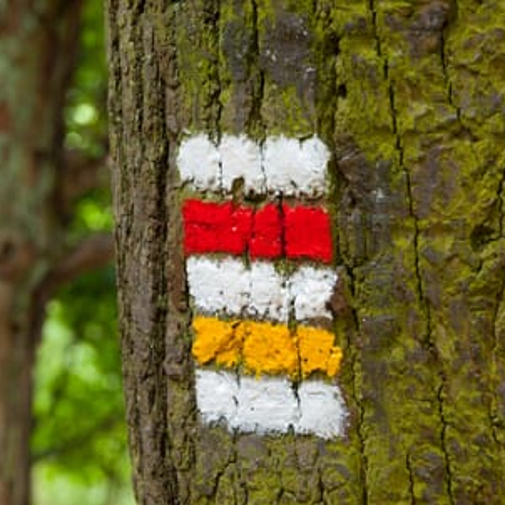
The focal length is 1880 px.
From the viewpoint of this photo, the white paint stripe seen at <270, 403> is one hundred nine centimetres away.
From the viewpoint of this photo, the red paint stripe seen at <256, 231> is one hundred eight centimetres away.
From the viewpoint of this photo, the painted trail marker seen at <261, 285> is one hundred eight centimetres away.
